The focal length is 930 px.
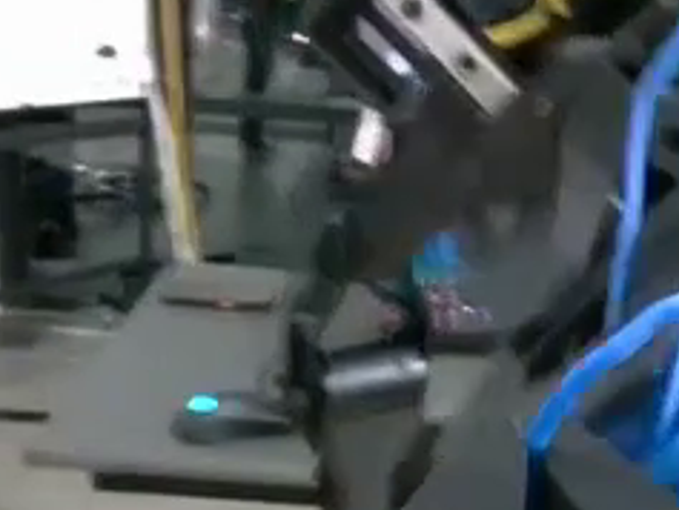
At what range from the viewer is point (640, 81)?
0.733 ft

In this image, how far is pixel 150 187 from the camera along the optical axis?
3478mm

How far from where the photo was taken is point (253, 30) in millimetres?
3441

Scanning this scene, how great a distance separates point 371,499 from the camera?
567 mm

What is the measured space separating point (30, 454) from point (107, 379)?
165 mm

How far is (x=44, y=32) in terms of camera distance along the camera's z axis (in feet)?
9.448

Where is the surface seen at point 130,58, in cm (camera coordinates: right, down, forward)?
(-66.7, -63.4, 312.0)

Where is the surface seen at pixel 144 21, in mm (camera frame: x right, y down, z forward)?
(-620, -755, 3115)

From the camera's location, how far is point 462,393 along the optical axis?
946 millimetres

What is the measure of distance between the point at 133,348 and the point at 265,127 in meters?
2.452

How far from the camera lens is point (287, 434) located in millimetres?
1004

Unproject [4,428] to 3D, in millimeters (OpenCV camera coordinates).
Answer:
(-974, 512, 2811)

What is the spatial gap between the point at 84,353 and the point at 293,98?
1.185 meters

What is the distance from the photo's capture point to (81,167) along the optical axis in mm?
3587

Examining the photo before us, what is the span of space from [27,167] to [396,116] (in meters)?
3.296

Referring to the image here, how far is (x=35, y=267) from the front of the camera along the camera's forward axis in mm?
3501

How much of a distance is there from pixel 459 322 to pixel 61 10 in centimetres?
225.1

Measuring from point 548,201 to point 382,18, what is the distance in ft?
0.238
